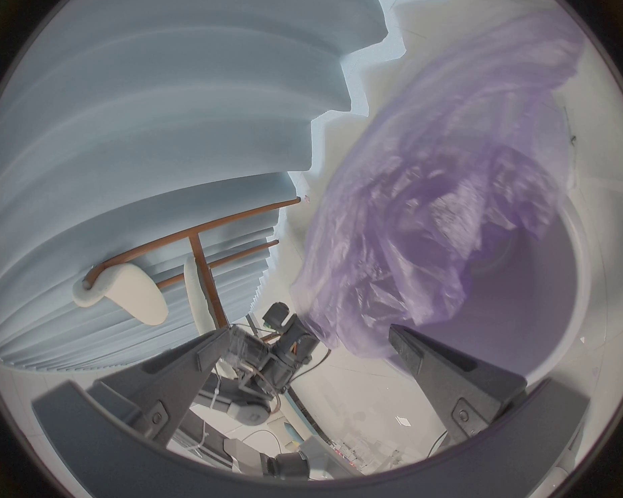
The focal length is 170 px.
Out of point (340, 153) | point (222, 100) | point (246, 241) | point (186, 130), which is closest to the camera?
point (222, 100)

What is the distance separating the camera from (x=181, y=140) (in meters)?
0.264

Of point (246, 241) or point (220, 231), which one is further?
point (246, 241)

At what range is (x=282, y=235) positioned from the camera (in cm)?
85.2

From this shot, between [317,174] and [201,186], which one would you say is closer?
[201,186]

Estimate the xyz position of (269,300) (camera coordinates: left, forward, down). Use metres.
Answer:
(0.368, 1.460, 0.445)

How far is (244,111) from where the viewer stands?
0.913 feet

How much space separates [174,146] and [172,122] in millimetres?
50

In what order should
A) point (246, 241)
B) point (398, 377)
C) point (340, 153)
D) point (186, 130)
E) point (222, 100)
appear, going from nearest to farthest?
point (222, 100) < point (186, 130) < point (340, 153) < point (398, 377) < point (246, 241)

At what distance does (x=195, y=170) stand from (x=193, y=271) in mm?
242

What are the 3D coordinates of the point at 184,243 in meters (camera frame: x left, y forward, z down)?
(0.450, 0.532, -0.019)

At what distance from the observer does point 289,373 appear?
9.31 inches

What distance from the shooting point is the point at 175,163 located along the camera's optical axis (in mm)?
275

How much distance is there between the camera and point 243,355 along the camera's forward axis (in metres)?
0.227

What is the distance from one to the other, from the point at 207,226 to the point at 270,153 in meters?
0.271

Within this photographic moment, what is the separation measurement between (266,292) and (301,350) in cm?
126.2

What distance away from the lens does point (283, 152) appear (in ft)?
1.388

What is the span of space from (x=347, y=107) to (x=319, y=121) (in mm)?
146

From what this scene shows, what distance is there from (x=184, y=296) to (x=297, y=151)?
2.898 feet

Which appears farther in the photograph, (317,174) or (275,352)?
(317,174)

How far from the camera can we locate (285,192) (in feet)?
1.917

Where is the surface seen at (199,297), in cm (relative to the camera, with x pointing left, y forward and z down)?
(25.7, 35.0, 11.2)

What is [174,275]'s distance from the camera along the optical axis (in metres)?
0.617
